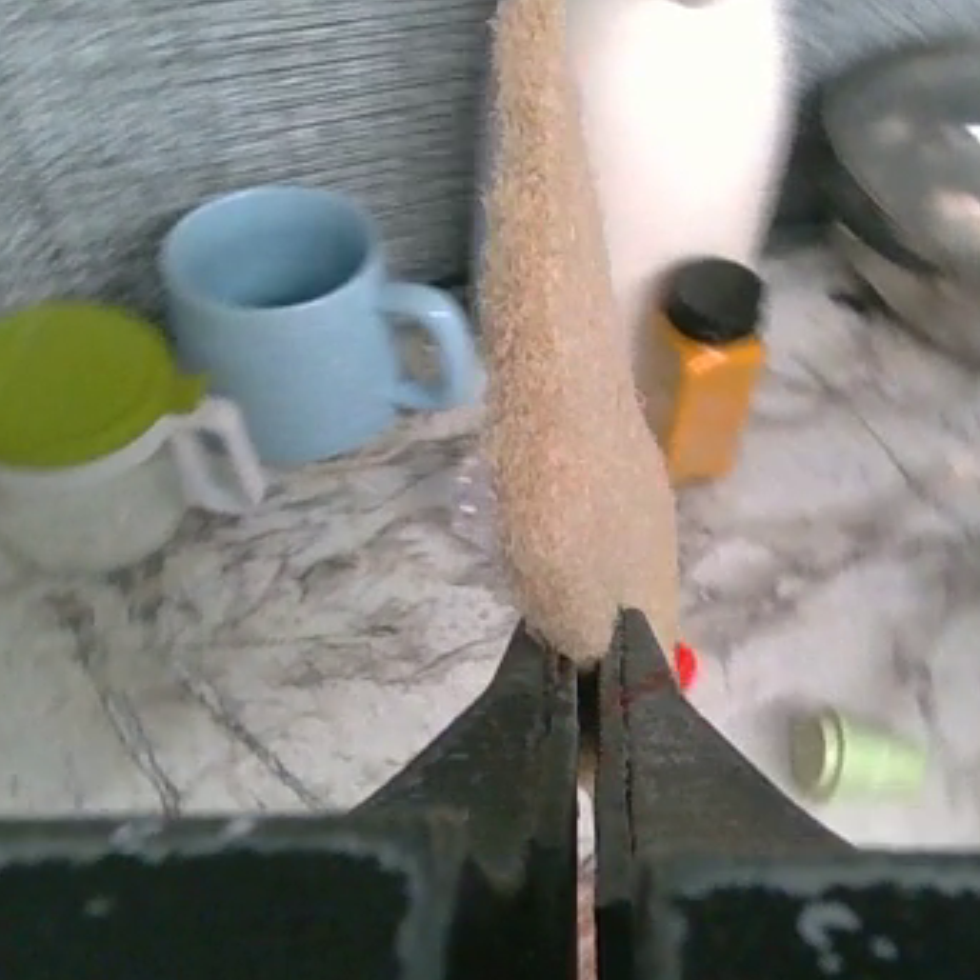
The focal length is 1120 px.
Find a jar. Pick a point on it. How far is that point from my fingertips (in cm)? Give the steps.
Where the fingertips would meet: pixel (563, 627), depth: about 15.0 cm
Jar: pixel (87, 444), depth: about 40.6 cm
Forward = object depth - fingertip depth = 40.6 - 15.0 = 25.6 cm
Right of the fingertips: about -18.5 cm
Down from the fingertips: about -3.6 cm
Distance = sqrt(forward^2 + right^2 + down^2) = sqrt(25.6^2 + (-18.5)^2 + (-3.6)^2) = 31.8 cm
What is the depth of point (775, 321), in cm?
62.2
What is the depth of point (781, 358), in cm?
60.4
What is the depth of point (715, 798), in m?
0.08
